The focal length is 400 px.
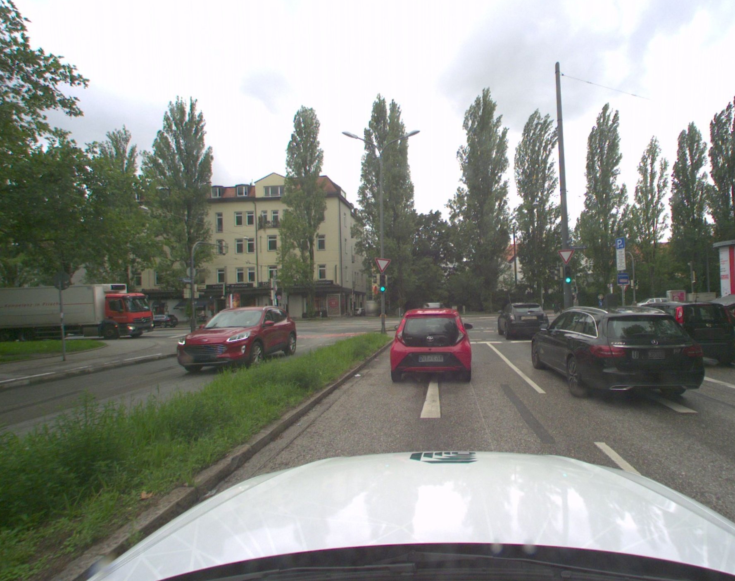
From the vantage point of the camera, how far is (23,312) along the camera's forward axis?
30.4m

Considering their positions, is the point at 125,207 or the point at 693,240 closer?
the point at 125,207

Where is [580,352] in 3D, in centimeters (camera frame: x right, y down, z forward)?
(331, 95, 573)

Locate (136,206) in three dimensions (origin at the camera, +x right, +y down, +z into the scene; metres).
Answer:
(-7.49, -2.75, 15.06)

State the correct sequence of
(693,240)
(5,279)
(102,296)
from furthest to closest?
(5,279)
(693,240)
(102,296)

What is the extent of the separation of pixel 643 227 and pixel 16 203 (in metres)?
64.9

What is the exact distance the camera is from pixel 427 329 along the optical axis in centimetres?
777

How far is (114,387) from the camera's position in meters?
9.87

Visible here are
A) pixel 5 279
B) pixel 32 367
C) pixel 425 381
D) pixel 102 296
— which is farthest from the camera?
pixel 5 279

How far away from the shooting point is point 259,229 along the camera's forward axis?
63.4m

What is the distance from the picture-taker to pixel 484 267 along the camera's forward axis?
163ft

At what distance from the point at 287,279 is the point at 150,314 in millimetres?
20892

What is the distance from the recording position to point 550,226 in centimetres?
5416

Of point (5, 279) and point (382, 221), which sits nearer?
point (382, 221)

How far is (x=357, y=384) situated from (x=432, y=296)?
1989 inches

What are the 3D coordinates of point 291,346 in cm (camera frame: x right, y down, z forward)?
(-239, 186, 1412)

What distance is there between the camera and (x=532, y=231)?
55.6 metres

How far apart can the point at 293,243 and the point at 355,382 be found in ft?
154

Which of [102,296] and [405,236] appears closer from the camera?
[102,296]

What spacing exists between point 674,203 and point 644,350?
64279mm

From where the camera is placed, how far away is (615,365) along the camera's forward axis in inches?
203

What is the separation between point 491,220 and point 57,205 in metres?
39.9

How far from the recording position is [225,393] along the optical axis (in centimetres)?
603
